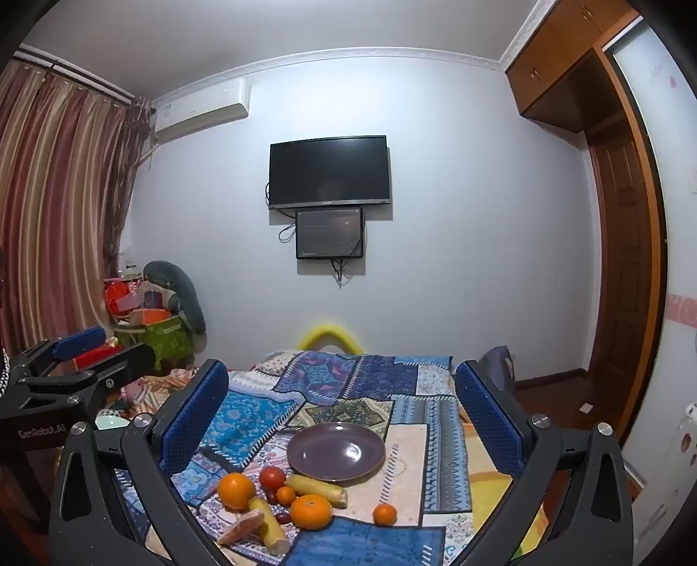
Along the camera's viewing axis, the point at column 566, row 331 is 149.8 cm out.
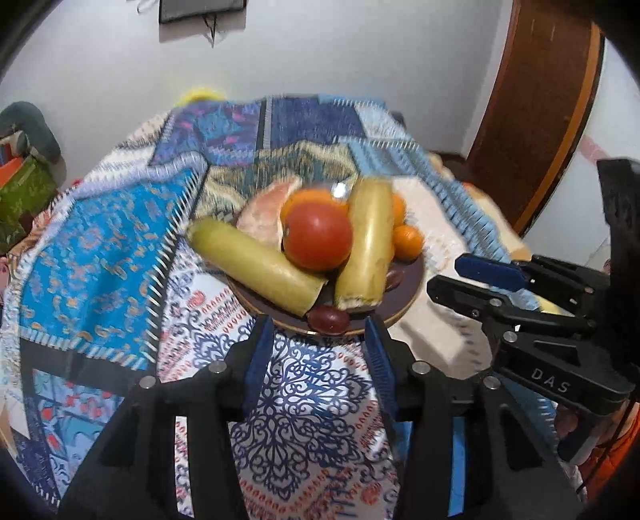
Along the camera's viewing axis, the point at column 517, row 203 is 142.6 cm out.
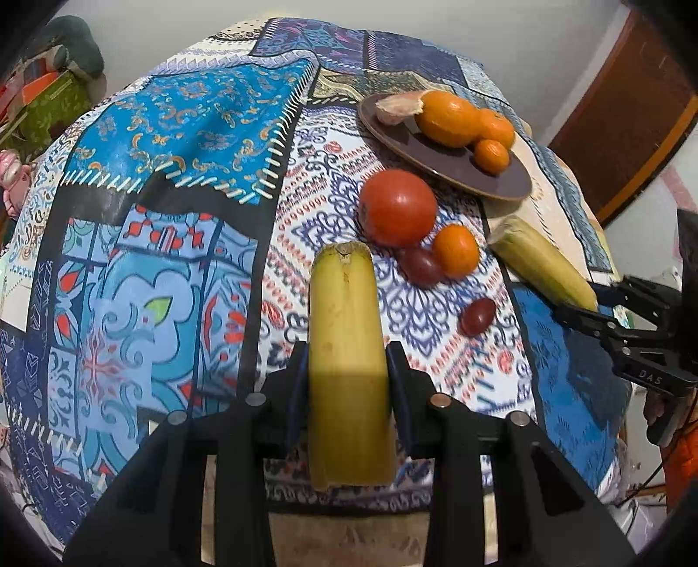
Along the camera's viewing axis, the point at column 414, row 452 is 6.3 cm out.
